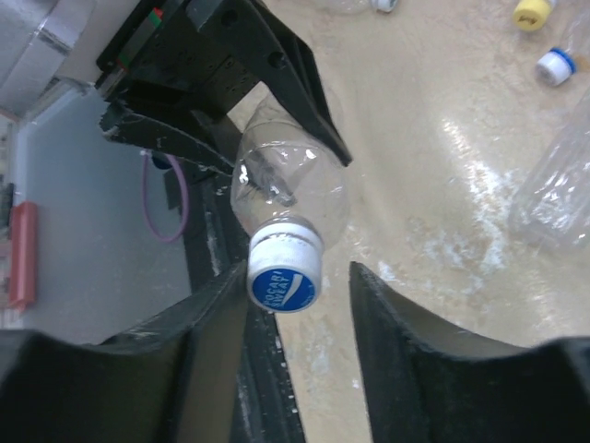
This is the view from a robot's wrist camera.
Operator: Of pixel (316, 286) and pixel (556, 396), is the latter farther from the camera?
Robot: no
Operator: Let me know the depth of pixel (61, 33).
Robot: The depth of pixel (61, 33) is 10.8 centimeters.
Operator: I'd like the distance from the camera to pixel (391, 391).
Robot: Measured from the camera, pixel (391, 391) is 7.7 centimeters away.
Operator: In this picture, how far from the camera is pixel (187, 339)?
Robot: In this image, the depth of pixel (187, 339) is roughly 7.4 centimeters.
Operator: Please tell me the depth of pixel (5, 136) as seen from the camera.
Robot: The image puts pixel (5, 136) at a depth of 82.9 centimeters.
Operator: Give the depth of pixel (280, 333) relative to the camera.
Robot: Seen from the camera, pixel (280, 333) lies at a depth of 41.7 centimeters.
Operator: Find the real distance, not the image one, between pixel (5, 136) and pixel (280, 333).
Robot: Straight-line distance, pixel (5, 136) to pixel (280, 333): 84.7 centimeters.
